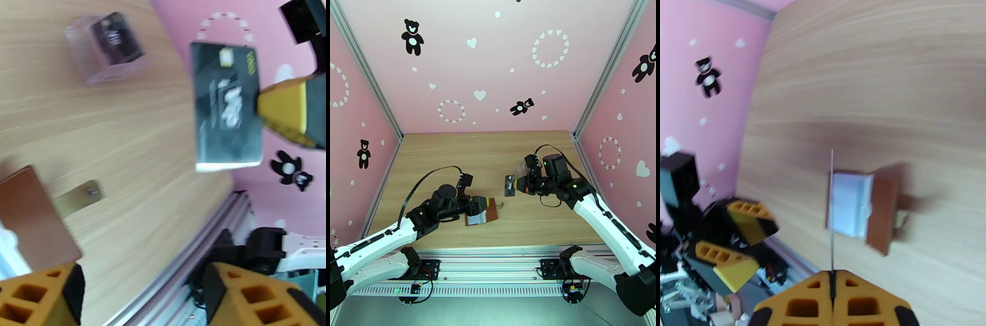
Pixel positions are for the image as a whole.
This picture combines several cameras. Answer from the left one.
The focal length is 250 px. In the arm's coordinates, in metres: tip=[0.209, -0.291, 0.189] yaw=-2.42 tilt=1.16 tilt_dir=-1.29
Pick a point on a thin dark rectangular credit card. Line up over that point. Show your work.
Thin dark rectangular credit card: pixel (227, 106)
Where the gripper would land: (18, 263)
Offset right in the picture ≈ 0.052 m
Offset up in the picture ≈ 0.101 m
Picture right, in the arm's axes = (cos(yaw), sin(yaw)) = (cos(-2.42), sin(-2.42)) = (-0.751, -0.661)
Picture up, in the arm's axes = (-sin(yaw), cos(yaw)) = (0.661, -0.751)
Move = offset right × picture right + offset up × picture up = 0.052 × (-0.751, -0.661) + 0.101 × (0.661, -0.751) = (0.028, -0.110) m
Target = tip + move = (0.209, -0.291) + (0.028, -0.110) = (0.237, -0.401) m
Length of the move = √(0.028² + (-0.110)²) = 0.114 m
Lined up before moving (within 0.02 m)? 0.114 ≥ 0.02, so no
